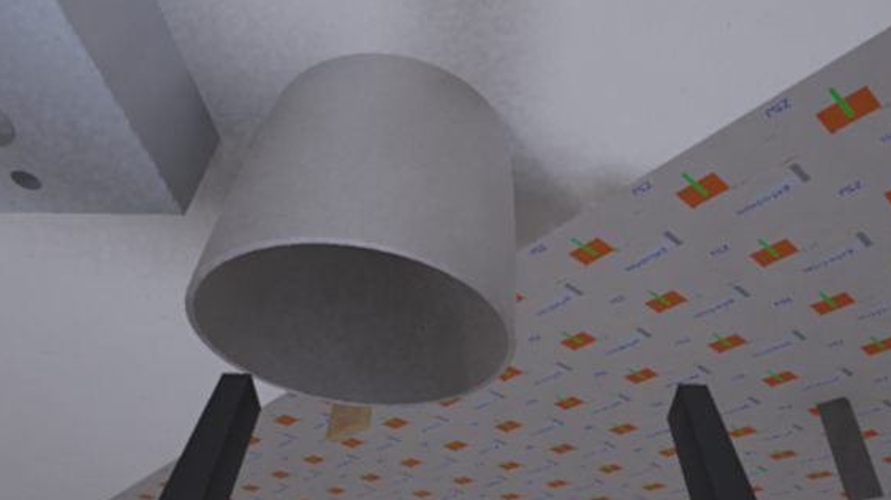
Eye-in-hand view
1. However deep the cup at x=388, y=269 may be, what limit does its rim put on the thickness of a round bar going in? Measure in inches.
3.3
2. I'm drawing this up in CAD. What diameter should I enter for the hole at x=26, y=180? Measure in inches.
0.3
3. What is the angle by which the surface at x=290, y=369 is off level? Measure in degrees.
90
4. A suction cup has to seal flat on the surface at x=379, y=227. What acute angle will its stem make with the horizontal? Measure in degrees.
0
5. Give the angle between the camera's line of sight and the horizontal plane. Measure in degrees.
38
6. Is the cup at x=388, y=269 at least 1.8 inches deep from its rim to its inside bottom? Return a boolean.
true
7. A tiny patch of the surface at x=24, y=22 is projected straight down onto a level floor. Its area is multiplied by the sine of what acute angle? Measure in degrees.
90
